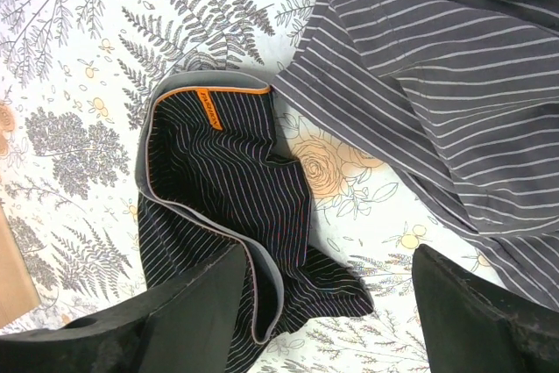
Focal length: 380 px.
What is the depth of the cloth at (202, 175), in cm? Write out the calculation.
True size ≈ 21.2 cm
Edges: (159, 85), (279, 333)
Size in pixels = √((279 - 159)² + (333 - 85)²) = 276 px
Distance = focal length · true size / size in pixels = 380 · 21.2 / 276 = 29.2 cm
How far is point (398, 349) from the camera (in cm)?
28.8
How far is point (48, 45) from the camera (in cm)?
30.1
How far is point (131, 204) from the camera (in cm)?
34.3
